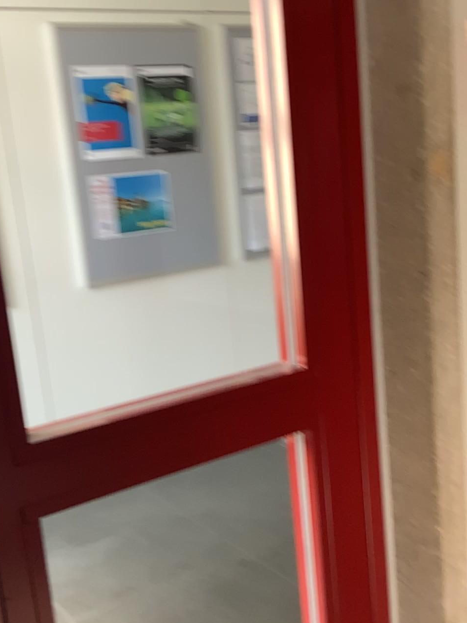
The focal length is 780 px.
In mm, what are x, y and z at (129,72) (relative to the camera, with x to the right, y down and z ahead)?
(-505, -1158, 3810)

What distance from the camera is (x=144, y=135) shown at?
3884 millimetres

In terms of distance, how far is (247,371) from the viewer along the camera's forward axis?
1.04m

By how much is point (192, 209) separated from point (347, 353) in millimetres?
3050

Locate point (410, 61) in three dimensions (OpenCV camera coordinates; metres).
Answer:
(0.23, -0.33, 1.05)

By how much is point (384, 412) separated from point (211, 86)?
10.6 feet

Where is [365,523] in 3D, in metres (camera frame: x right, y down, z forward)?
(0.20, 0.33, 1.21)

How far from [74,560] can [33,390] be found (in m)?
1.08

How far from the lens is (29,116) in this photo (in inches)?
140

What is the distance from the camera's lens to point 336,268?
1114 mm

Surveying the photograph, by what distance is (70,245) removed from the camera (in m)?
3.71

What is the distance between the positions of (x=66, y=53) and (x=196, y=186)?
93 centimetres

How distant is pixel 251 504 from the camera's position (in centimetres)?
328

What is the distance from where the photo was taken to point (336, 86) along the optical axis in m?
1.08

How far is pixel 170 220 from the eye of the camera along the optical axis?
4032mm

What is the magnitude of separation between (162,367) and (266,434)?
306 centimetres

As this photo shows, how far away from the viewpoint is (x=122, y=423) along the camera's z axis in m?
0.94
